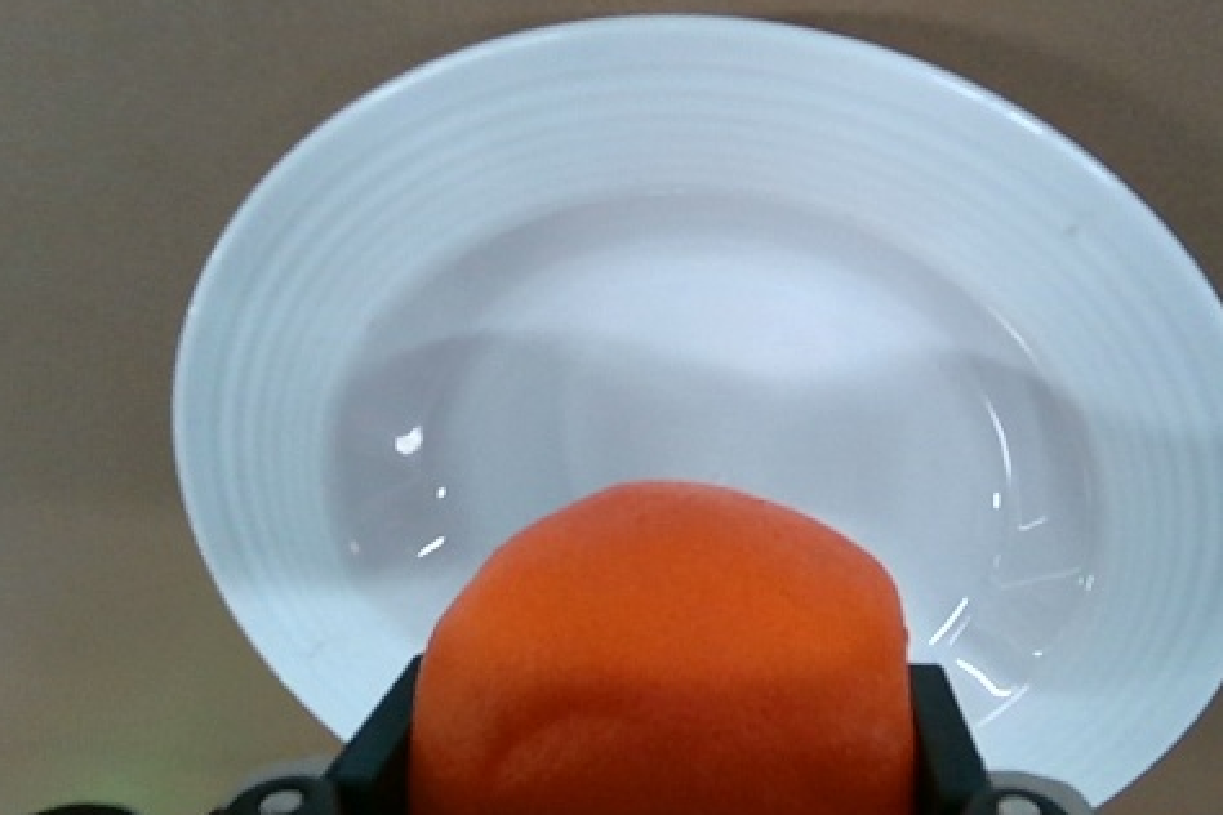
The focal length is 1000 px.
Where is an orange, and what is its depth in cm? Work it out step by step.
Location: (666, 736)
Edges: (414, 724), (912, 724)
Size in the image = 912 - 414 = 498 px
True size ~ 6.2 cm
Distance = focal length * true size / size in the image = 1000 * 6.2 / 498 = 12.4 cm
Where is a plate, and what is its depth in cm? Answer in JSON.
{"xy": [770, 259], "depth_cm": 18.9}
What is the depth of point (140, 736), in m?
0.305
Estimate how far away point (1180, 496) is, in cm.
18.3
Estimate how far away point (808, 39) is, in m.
0.148
